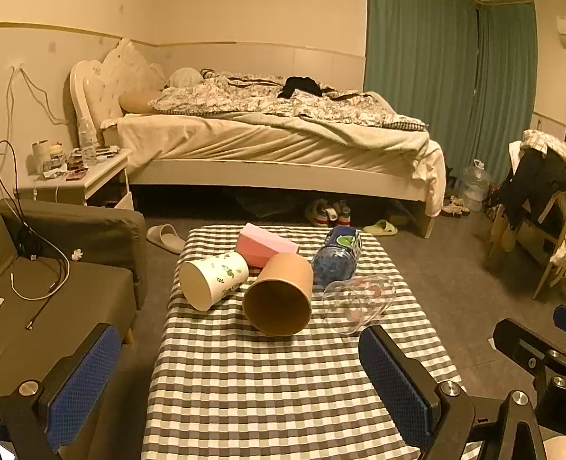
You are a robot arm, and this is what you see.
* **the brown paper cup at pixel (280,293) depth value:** 39 centimetres
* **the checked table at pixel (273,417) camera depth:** 26 centimetres
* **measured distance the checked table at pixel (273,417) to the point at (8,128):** 129 centimetres
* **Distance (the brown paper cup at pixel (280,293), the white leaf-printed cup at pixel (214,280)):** 9 centimetres
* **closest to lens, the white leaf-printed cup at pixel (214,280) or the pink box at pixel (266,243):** The white leaf-printed cup
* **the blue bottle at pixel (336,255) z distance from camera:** 44 centimetres
